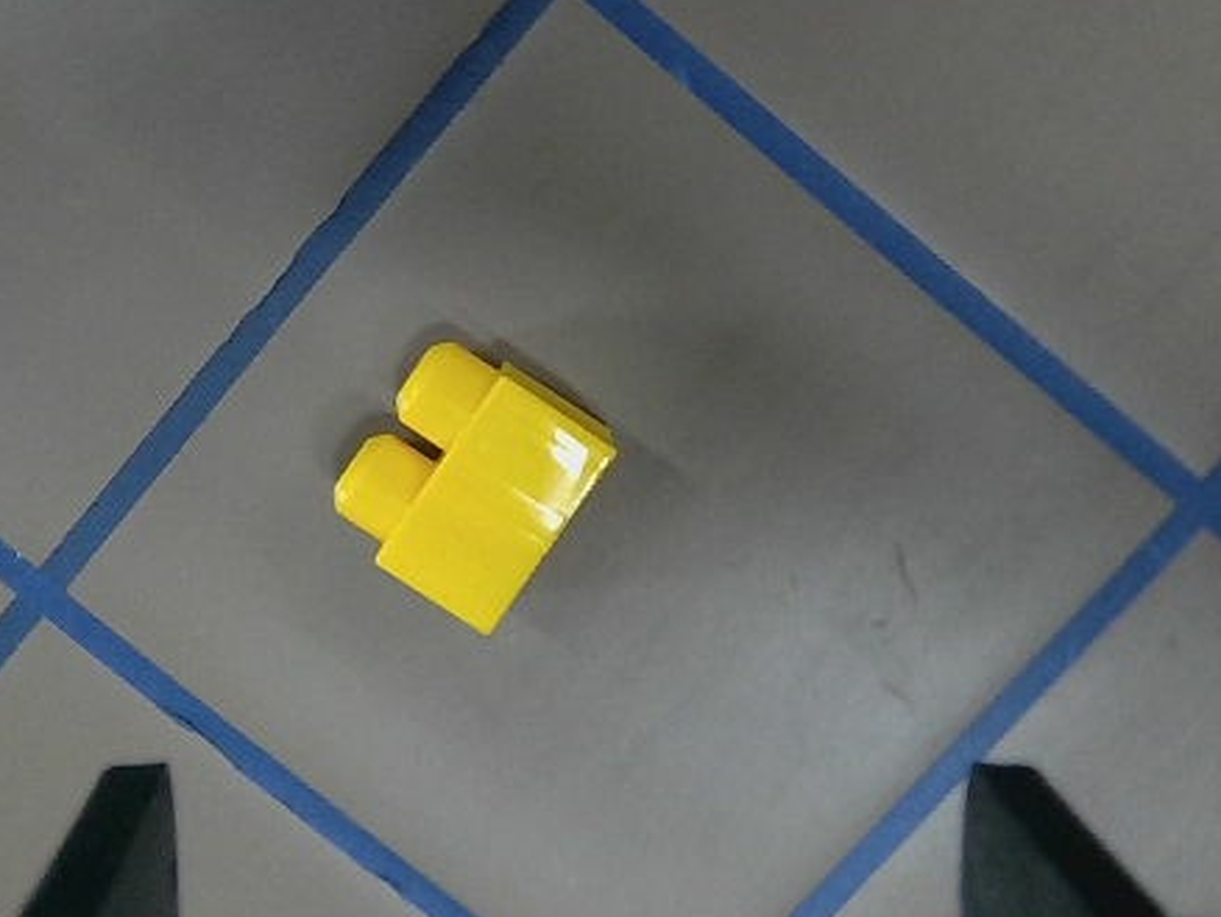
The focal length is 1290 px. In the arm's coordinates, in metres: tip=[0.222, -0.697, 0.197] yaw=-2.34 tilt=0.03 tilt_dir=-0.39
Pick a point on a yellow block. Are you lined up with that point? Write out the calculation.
Yellow block: at (464, 522)
Spot straight below the gripper: (536, 483)
Error right in the picture ≈ -0.020 m
Error up in the picture ≈ -0.010 m
Picture right, in the arm's axes = (cos(yaw), sin(yaw)) = (cos(-2.34), sin(-2.34)) = (-0.696, -0.718)
Picture up, in the arm's axes = (-sin(yaw), cos(yaw)) = (0.718, -0.696)
Move = error right × picture right + error up × picture up = -0.020 × (-0.696, -0.718) + (-0.010) × (0.718, -0.696) = (0.007, 0.021) m
Target = tip + move = (0.222, -0.697) + (0.007, 0.021) = (0.229, -0.676) m
Distance to move = √(0.007² + 0.021²) = 0.022 m
Lined up (within 0.02 m)? 0.022 ≥ 0.02, so no
